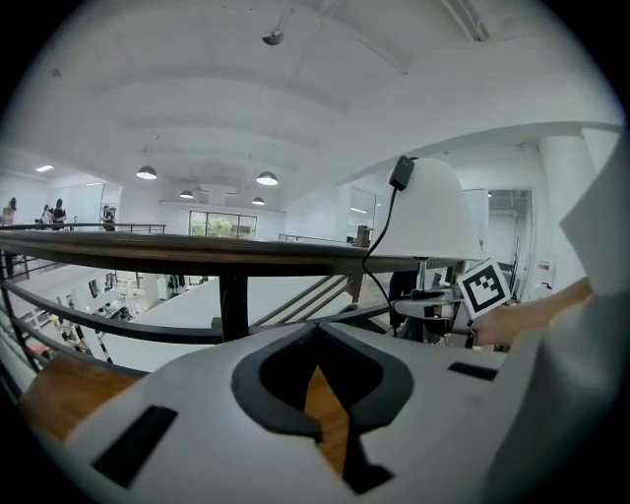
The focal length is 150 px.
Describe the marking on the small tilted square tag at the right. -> It has a black-and-white blocky pattern like a fiducial marker.
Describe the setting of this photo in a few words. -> an upper level overlooking a large white indoor space
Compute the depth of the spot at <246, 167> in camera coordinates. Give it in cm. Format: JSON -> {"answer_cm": 442.2}
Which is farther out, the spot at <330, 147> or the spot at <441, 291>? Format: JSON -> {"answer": "spot at <330, 147>"}
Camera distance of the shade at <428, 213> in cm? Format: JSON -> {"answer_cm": 20.1}
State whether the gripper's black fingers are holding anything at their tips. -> not holding anything visible
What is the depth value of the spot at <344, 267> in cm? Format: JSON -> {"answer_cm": 39.9}
